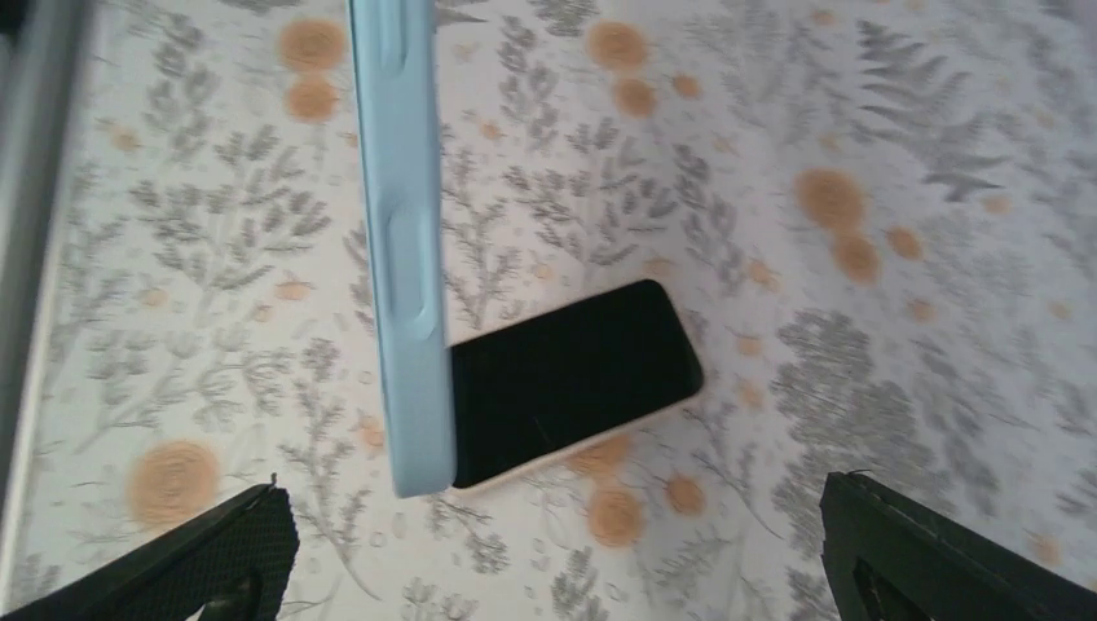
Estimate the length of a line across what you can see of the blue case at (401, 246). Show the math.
Physical size ≈ 1.2 cm
Opposite edges: (369, 248), (440, 245)
Size in the image = √((440 - 369)² + (248 - 245)²) = 71 px
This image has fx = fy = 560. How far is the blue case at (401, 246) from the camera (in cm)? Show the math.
Distance = focal length · physical size / size in the image = 560 · 1.2 / 71 = 9.5 cm
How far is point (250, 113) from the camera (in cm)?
32.2
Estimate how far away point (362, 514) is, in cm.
26.5
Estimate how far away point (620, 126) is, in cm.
35.3
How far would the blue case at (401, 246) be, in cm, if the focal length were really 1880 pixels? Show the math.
Distance = focal length · physical size / size in the image = 1880 · 1.2 / 71 = 31.8 cm
